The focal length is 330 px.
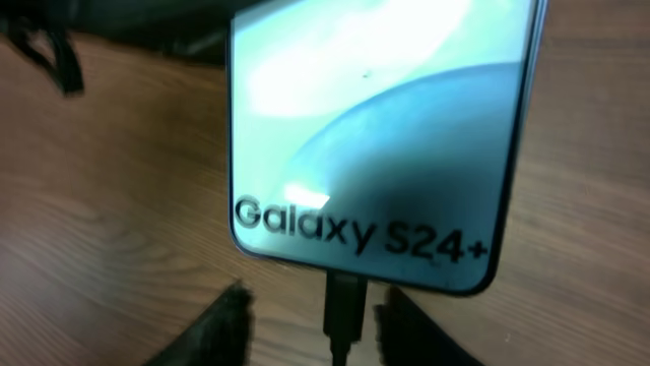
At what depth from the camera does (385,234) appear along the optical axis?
80mm

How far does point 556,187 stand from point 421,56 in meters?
0.199

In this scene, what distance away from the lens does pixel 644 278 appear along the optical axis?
19.4 centimetres

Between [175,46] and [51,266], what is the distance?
370 mm

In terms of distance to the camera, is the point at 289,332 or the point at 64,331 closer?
the point at 289,332

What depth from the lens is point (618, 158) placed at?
20.6 cm

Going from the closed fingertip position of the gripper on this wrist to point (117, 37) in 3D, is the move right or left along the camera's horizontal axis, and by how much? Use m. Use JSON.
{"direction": "left", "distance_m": 0.047}

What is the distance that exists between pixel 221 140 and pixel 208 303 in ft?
0.466

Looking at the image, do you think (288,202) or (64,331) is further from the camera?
(64,331)

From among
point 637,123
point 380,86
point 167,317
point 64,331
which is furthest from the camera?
point 64,331

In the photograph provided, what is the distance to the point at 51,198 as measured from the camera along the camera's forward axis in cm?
35.6

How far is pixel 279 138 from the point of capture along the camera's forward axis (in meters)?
0.083

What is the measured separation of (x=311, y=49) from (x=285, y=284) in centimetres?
21.8

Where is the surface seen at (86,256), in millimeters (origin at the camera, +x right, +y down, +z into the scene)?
(-237, 76, 329)

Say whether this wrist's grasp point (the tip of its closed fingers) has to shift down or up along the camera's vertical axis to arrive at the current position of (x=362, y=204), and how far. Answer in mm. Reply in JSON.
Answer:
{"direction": "up", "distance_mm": 29}

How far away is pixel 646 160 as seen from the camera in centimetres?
20.2

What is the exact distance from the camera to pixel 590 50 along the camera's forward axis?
21.9 cm

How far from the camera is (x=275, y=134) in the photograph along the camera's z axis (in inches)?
3.28

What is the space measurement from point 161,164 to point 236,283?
0.137 meters

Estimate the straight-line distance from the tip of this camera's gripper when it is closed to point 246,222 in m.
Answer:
0.032

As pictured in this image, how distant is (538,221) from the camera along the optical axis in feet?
0.703

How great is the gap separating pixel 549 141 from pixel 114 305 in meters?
0.389

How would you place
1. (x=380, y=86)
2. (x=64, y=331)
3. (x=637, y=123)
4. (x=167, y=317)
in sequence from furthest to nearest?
(x=64, y=331), (x=167, y=317), (x=637, y=123), (x=380, y=86)

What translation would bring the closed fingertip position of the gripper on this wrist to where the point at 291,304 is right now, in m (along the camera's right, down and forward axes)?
(-0.023, 0.061, 0.162)

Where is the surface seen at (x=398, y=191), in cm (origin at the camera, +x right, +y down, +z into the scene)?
(1.8, 0.2, 7.6)

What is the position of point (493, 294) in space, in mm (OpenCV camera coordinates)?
(113, 75, 216)

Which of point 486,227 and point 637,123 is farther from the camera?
point 637,123
